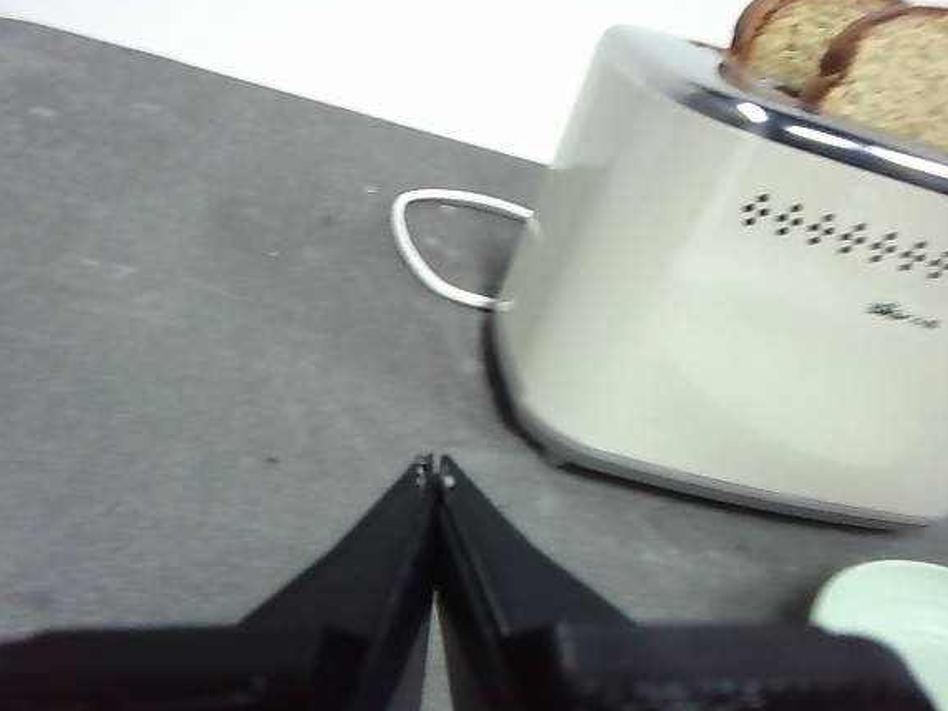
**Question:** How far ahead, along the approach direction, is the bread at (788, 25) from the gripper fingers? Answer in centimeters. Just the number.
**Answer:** 26.2

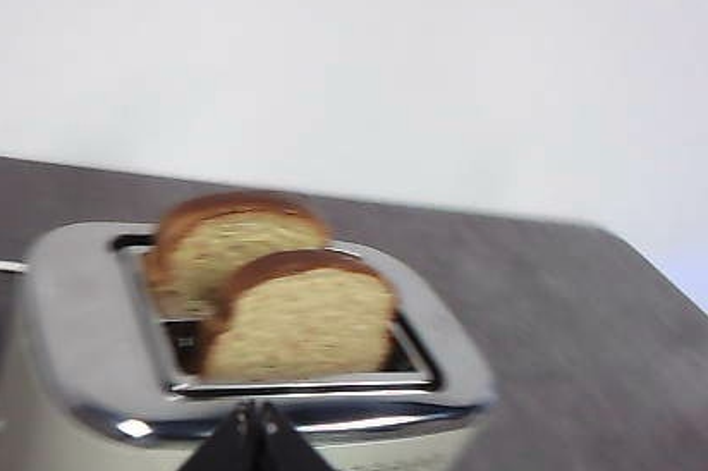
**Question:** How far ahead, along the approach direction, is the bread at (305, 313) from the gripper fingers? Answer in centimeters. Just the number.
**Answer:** 23.0

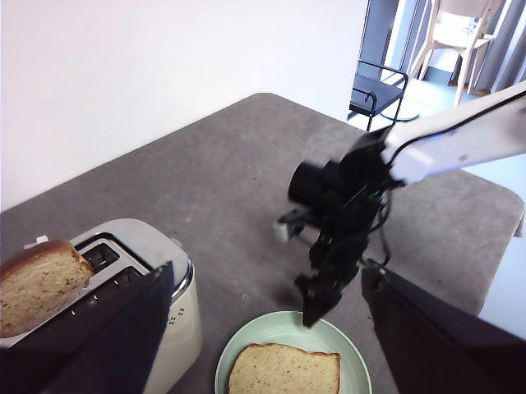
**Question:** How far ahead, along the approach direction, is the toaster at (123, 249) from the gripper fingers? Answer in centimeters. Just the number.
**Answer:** 27.7

